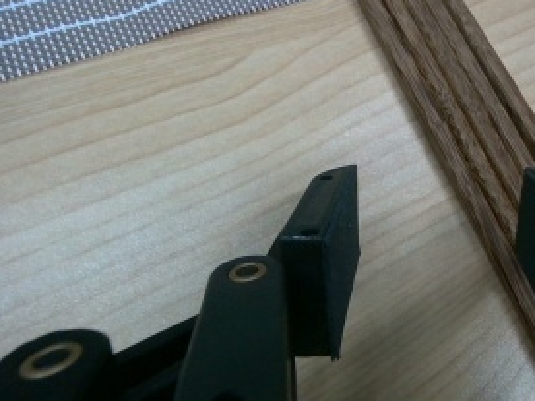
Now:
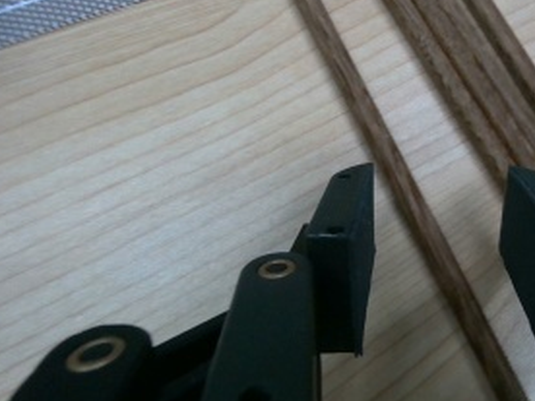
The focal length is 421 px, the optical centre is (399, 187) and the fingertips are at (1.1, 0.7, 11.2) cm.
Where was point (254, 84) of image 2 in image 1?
[263, 135]
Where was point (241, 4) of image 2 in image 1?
[250, 51]
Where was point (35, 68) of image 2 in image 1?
[27, 109]
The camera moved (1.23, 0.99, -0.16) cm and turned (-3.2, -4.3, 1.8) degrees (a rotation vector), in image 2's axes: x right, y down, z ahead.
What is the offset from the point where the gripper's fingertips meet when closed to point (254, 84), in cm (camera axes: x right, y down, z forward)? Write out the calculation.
In image 1: (263, 135)
Lens distortion: small
Without the rotation = (263, 135) rotated by (3.2, 4.3, -1.8) degrees = (294, 116)
Shift in x = 294 - 254 = 40 px
Pixels from centre = 294 - 399 = -105 px
Depth = (focal length * move right - pixels from centre * move ahead) / shift = (421 * 1.23 - (-105) * (-0.16)) / 40 = (517.83 - 16.8) / 40 = 501.03 / 40 = 12.5 cm
Right of the camera = (x - centre x) * depth / focal length = (254 - 399) * 12.5 / 421 = -4.3 cm
Down from the camera = (y - centre y) * depth / focal length = (84 - 187) * 12.5 / 421 = -3.1 cm
From the fingertips = (right, down, depth) - fingertips = (-4.3, -3.1, 12.5) - (1.1, 0.7, 11.2) = (-5.4, -3.8, 1.3) cm
Between the fingers? no
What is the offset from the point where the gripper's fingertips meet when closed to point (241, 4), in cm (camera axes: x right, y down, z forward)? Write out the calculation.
In image 1: (250, 51)
Lens distortion: small
Without the rotation = (250, 51) rotated by (3.2, 4.3, -1.8) degrees = (278, 32)
Shift in x = 278 - 241 = 37 px
Pixels from centre = 278 - 399 = -121 px
Depth = (focal length * move right - pixels from centre * move ahead) / shift = (421 * 1.23 - (-121) * (-0.16)) / 37 = (517.83 - 19.36) / 37 = 498.47 / 37 = 13.5 cm
Right of the camera = (x - centre x) * depth / focal length = (241 - 399) * 13.5 / 421 = -5.1 cm
Down from the camera = (y - centre y) * depth / focal length = (4 - 187) * 13.5 / 421 = -5.9 cm
From the fingertips = (right, down, depth) - fingertips = (-5.1, -5.9, 13.5) - (1.1, 0.7, 11.2) = (-6.2, -6.6, 2.3) cm
Between the fingers? no
